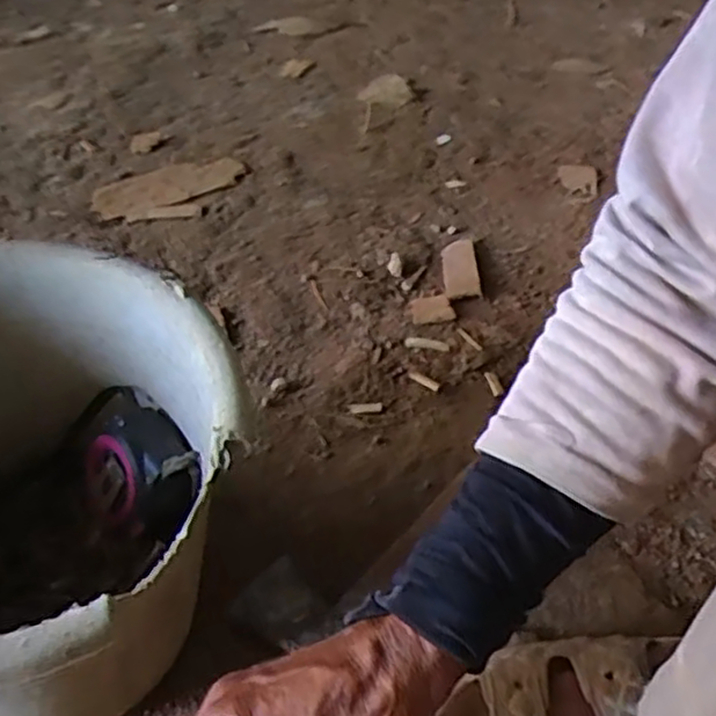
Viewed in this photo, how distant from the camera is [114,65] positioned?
1.08 metres

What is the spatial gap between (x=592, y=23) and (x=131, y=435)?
3.440 ft

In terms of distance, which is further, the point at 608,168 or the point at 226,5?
the point at 226,5

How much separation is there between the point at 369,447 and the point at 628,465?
301 millimetres

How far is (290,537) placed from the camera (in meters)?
0.54

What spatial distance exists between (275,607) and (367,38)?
903mm

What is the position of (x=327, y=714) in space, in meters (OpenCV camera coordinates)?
(-0.011, 0.133, 0.284)

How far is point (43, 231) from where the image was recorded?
788 mm

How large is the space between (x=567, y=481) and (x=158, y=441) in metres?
0.25

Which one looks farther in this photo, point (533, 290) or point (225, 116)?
point (225, 116)

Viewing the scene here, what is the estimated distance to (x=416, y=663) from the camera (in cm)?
29.5

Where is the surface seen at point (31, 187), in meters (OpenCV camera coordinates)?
(-0.373, -0.195, 0.865)

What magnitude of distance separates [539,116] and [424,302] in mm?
380

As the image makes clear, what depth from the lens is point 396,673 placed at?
0.954 feet

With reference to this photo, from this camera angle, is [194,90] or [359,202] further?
[194,90]

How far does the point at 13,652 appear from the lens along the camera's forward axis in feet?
0.93

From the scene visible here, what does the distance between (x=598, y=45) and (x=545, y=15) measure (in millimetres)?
126

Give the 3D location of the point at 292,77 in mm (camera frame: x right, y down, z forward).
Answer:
(-92, -393, 1060)

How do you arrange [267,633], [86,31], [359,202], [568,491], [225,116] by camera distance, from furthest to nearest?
[86,31] > [225,116] > [359,202] > [267,633] > [568,491]

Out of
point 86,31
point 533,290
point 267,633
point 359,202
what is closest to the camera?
point 267,633

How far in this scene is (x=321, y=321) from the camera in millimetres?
717

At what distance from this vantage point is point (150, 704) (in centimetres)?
45.4

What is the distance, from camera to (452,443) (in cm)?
60.4
